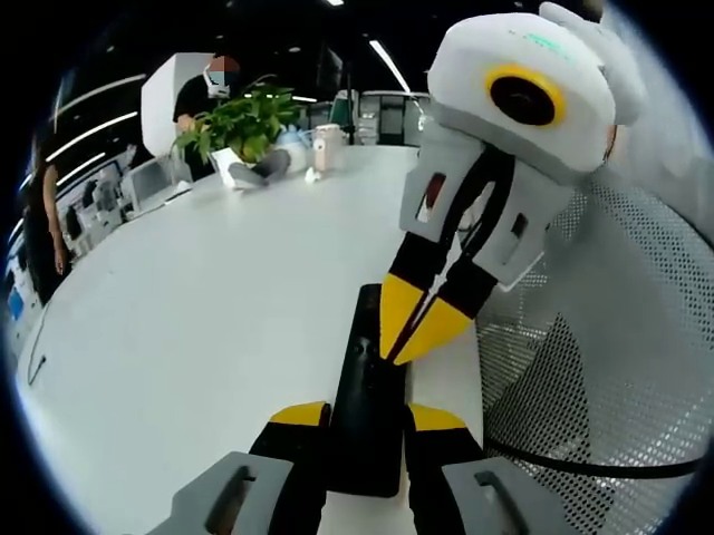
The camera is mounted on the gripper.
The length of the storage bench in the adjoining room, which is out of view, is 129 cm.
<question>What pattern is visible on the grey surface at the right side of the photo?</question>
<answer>It has a mesh-like pattern of many small dots or holes.</answer>
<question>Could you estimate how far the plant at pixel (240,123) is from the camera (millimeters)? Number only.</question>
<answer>415</answer>
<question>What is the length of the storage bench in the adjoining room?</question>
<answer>The storage bench in the adjoining room is 129 cm long.</answer>
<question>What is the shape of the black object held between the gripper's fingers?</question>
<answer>It is long and rectangular.</answer>
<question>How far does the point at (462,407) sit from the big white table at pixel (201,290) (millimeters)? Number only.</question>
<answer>264</answer>
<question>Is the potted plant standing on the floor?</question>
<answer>No, it is not.</answer>
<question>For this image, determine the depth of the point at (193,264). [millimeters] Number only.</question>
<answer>250</answer>
